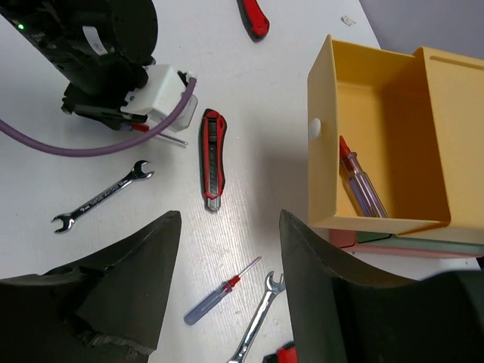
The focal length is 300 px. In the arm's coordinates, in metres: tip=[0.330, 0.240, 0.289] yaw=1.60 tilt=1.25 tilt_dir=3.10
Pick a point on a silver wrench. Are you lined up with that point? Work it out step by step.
Silver wrench: at (137, 174)
Where the gripper would land if lowered straight down: (193, 267)
Offset right in the image ~ -0.087 m
Offset up in the image ~ 0.125 m
Image right, in the arm's axes = (cos(yaw), sin(yaw)) = (cos(1.60), sin(1.60)) = (-0.029, 1.000)
Image up, in the arm's axes = (-sin(yaw), cos(yaw)) = (-1.000, -0.029)
Move = offset right * image right + offset up * image up = -0.087 * (-0.029, 1.000) + 0.125 * (-1.000, -0.029) = (-0.122, -0.091) m
New position = tip + move = (0.330, 0.240) + (-0.122, -0.091) = (0.208, 0.149) m
Length of the move = sqrt((-0.122)**2 + (-0.091)**2) = 0.152 m
Lined up (within 0.02 m)? 0.152 >= 0.02, so no
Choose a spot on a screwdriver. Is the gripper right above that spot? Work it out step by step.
Screwdriver: at (197, 313)
Where the gripper would land if lowered straight down: (193, 267)
Offset right in the image ~ 0.008 m
Offset up in the image ~ -0.057 m
Image right, in the arm's axes = (cos(yaw), sin(yaw)) = (cos(1.60), sin(1.60)) = (-0.029, 1.000)
Image up, in the arm's axes = (-sin(yaw), cos(yaw)) = (-1.000, -0.029)
Move = offset right * image right + offset up * image up = 0.008 * (-0.029, 1.000) + (-0.057) * (-1.000, -0.029) = (0.057, 0.010) m
New position = tip + move = (0.330, 0.240) + (0.057, 0.010) = (0.387, 0.250) m
Length of the move = sqrt(0.057**2 + 0.010**2) = 0.058 m
Lined up (within 0.02 m)? 0.058 >= 0.02, so no
